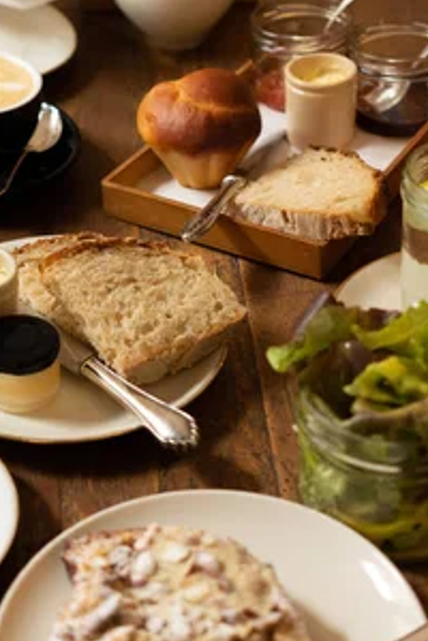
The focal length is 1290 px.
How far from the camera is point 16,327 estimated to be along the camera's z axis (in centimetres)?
102

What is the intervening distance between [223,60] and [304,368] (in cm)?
80

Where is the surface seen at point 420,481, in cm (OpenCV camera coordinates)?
(14, 11, 85)

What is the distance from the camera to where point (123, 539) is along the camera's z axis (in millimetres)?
830

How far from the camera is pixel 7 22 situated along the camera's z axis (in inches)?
64.6

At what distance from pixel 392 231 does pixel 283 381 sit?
26 cm

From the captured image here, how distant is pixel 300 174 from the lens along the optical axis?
1267 millimetres

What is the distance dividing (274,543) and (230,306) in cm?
26

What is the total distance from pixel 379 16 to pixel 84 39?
15.0 inches

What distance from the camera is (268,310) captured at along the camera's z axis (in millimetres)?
1165

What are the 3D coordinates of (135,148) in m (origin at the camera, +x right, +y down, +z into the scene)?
(-0.09, -0.19, 1.42)

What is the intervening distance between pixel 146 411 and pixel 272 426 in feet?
0.35

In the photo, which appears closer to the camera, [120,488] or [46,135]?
[120,488]

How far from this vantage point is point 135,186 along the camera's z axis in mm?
1310

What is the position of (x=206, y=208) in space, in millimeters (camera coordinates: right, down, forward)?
(-7, -107, 1228)

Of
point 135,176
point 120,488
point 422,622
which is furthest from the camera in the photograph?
point 135,176

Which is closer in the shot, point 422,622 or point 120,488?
point 422,622

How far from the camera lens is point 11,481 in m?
0.92

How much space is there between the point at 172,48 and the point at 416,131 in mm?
371

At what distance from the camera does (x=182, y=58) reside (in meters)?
1.60

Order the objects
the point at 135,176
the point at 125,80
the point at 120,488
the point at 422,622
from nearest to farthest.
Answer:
the point at 422,622, the point at 120,488, the point at 135,176, the point at 125,80

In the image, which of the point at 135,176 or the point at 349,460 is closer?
the point at 349,460

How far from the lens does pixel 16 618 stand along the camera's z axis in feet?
2.69
